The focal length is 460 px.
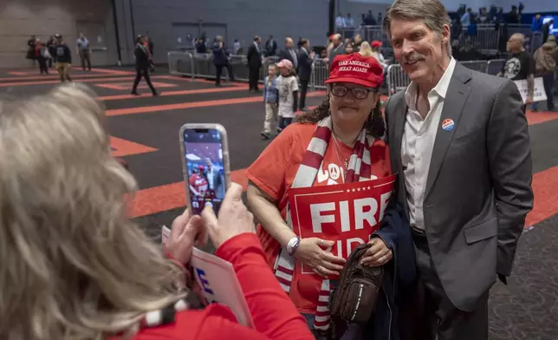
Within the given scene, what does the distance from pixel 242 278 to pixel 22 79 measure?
793 inches

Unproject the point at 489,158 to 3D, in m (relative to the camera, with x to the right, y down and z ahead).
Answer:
(0.79, -0.04, 1.72)

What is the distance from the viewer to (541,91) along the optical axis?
10.0 m

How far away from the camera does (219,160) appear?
4.34 ft

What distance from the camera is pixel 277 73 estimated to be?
8633 mm

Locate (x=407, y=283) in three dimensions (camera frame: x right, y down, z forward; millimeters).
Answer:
(532, 467, 1905)

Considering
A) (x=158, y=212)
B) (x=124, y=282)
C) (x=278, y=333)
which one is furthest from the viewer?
(x=158, y=212)

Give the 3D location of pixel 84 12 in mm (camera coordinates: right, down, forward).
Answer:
(-10616, -8583, 25156)

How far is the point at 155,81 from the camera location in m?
18.6

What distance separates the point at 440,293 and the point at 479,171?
523 mm

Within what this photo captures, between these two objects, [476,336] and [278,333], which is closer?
[278,333]

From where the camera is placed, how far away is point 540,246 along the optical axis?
162 inches

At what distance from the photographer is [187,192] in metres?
1.31

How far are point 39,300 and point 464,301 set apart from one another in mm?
1542

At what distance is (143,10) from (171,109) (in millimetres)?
17523

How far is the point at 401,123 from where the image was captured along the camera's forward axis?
1900mm

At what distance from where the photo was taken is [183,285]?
1.13 meters

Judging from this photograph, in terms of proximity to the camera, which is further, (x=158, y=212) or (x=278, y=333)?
(x=158, y=212)

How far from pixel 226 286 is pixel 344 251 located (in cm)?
86

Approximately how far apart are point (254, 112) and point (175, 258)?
10.2 m

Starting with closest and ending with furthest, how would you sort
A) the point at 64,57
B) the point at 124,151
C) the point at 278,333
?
1. the point at 278,333
2. the point at 124,151
3. the point at 64,57

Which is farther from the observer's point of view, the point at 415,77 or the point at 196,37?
the point at 196,37

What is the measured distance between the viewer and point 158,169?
6.50 meters
